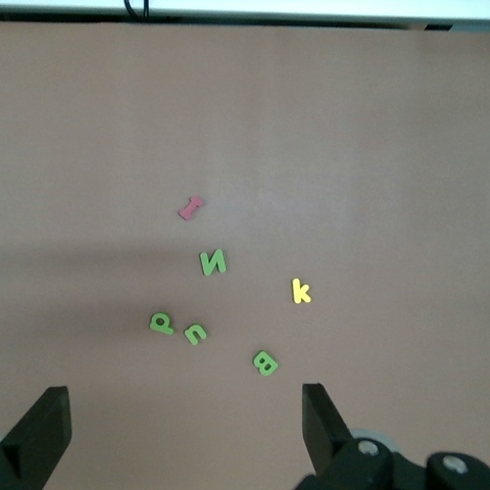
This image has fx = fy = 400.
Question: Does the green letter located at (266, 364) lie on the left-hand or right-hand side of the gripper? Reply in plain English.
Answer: From the hand's current position, the green letter located at (266, 364) is to the right.

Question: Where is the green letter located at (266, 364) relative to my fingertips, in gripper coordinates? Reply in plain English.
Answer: The TCP reaches the green letter located at (266, 364) after a tool-frame translation of 0.086 m right, 0.142 m down and 0.354 m forward.

